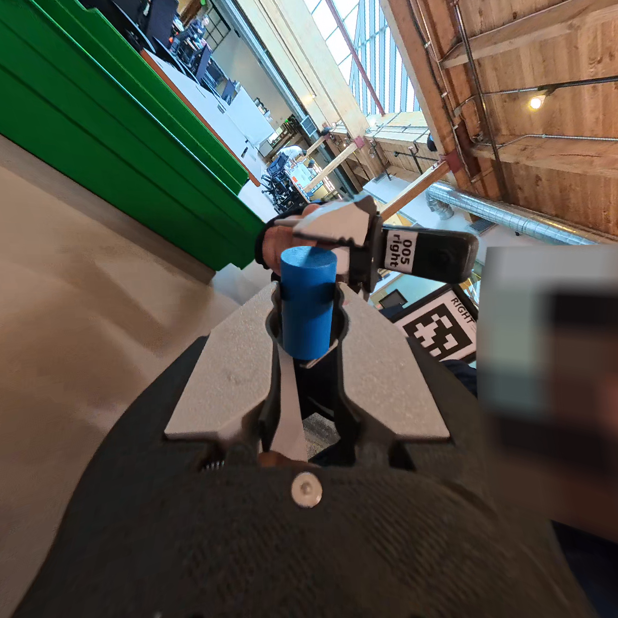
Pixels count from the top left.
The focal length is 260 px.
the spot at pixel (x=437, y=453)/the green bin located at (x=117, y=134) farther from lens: the green bin located at (x=117, y=134)
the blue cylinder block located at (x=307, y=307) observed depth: 13.6 centimetres
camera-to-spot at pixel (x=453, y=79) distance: 349.8 centimetres
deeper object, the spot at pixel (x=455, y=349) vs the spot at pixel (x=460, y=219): the spot at pixel (x=460, y=219)
